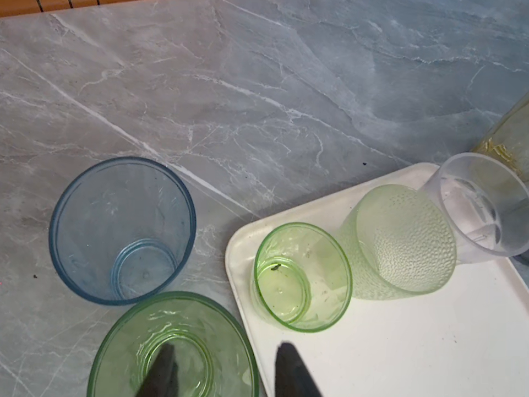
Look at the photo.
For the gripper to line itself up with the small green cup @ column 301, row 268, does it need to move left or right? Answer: Right
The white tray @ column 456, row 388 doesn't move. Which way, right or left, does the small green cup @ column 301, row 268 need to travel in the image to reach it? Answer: Right
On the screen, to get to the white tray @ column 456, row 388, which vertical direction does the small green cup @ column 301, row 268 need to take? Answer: Down
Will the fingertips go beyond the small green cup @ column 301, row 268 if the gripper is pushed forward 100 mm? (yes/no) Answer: No
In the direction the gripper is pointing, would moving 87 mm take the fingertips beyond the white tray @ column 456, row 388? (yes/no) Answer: No
